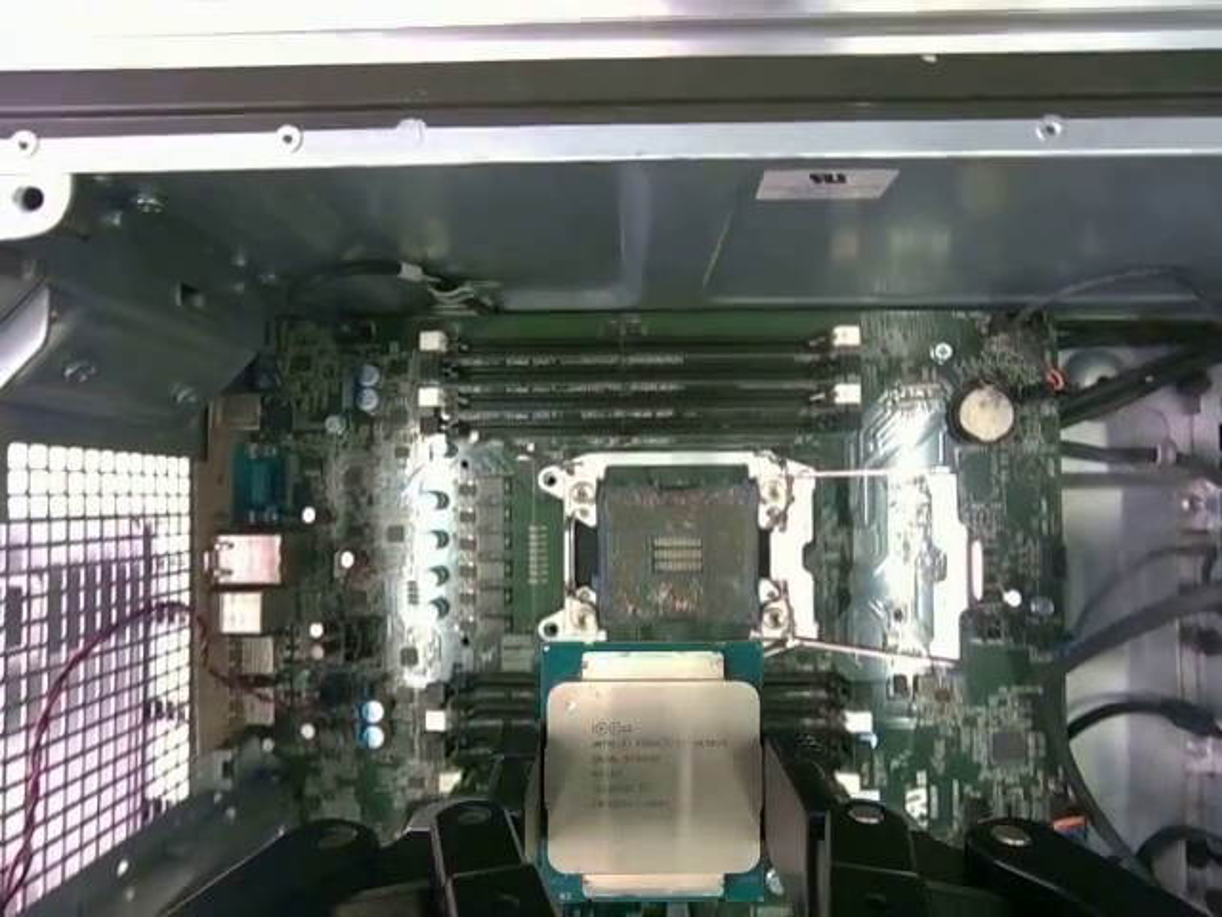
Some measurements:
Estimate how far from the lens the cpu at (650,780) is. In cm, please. 14.5 centimetres
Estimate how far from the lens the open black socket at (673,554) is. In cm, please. 28.1 centimetres
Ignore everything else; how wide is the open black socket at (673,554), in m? 0.072 metres
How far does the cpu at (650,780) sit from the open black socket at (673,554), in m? 0.139 metres
